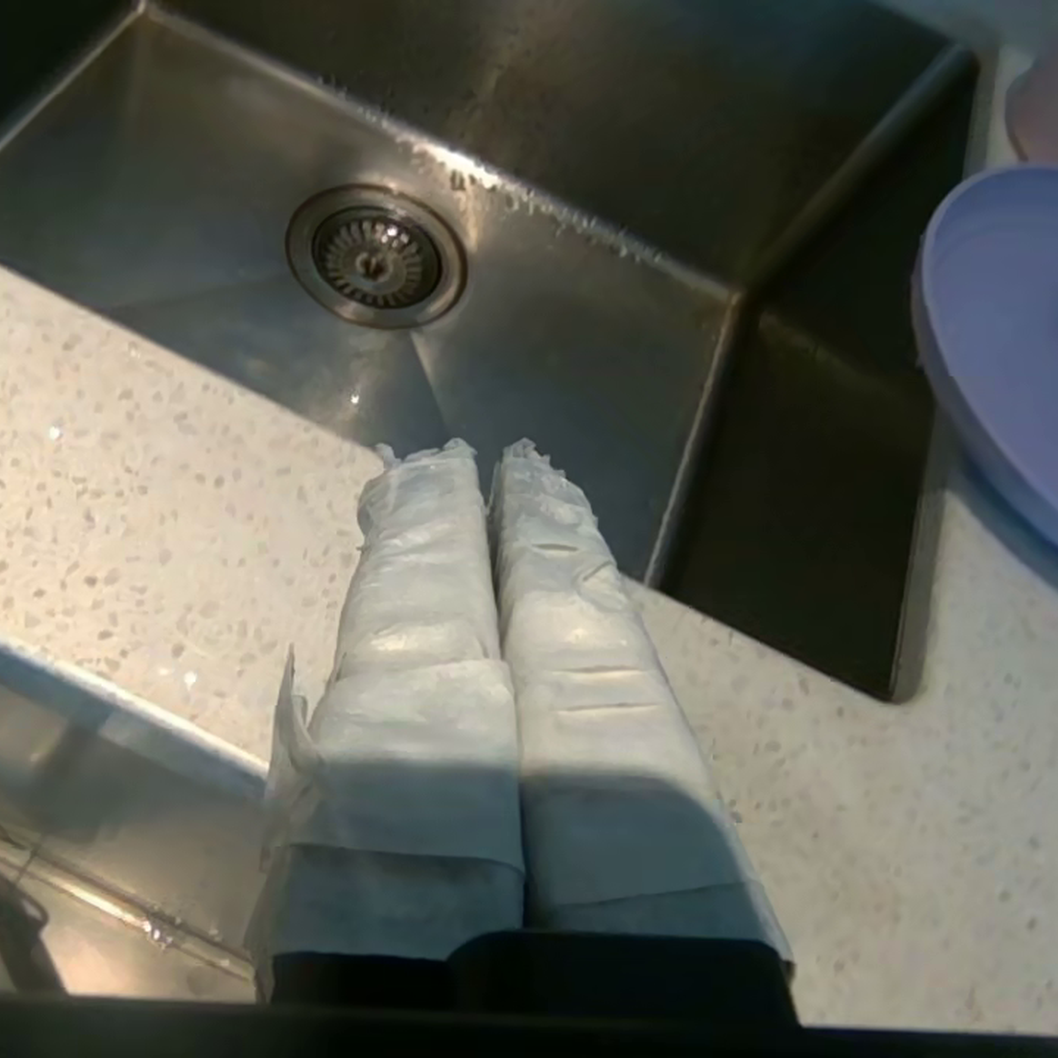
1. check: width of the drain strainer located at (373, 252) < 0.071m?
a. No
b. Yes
a.
